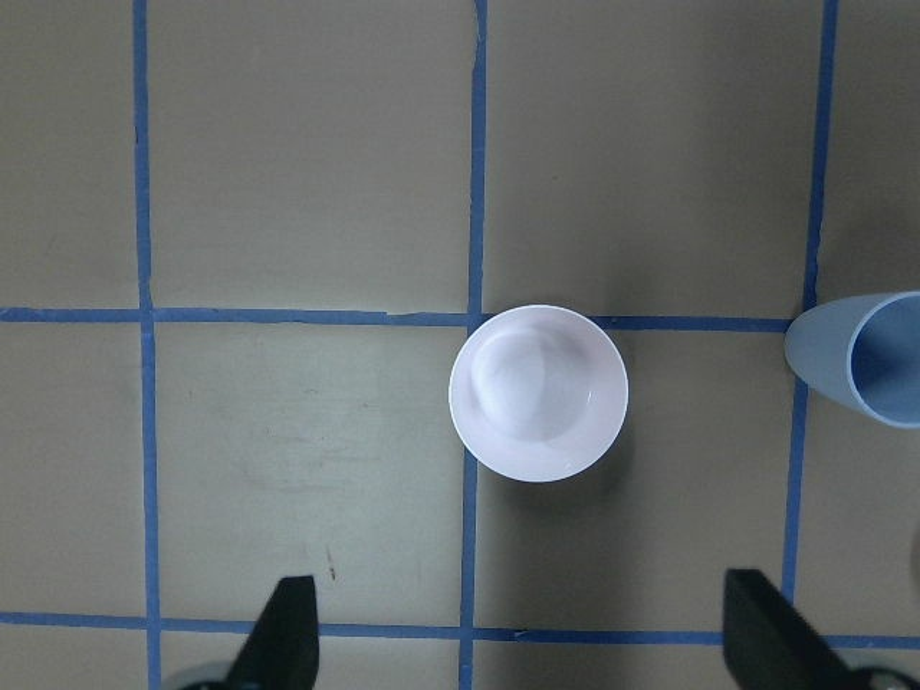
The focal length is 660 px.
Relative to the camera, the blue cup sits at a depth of 47.0 centimeters.
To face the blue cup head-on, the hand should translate 27.3 centimeters right and 0.3 centimeters up.
